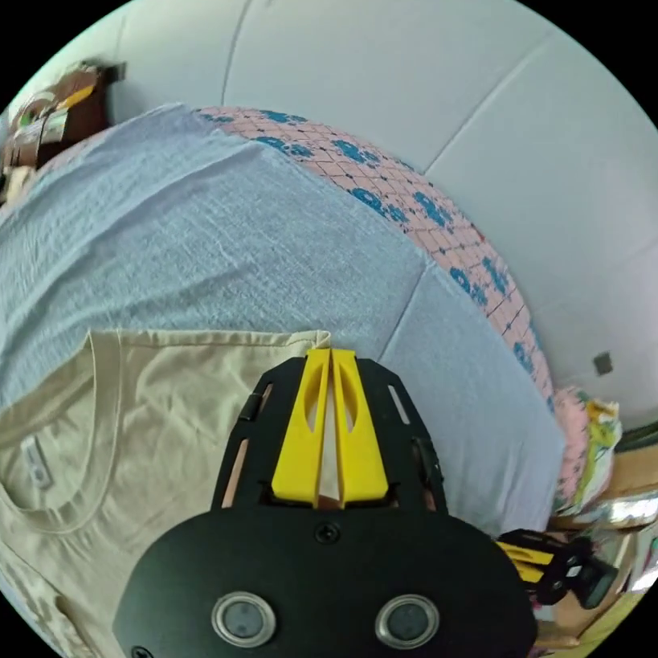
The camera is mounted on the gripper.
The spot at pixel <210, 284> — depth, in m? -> I'd say 0.200 m.
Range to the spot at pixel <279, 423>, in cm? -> Estimated at 7.7 cm.
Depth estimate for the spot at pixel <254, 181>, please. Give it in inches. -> That's 10.8 in.
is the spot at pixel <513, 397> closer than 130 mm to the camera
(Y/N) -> N
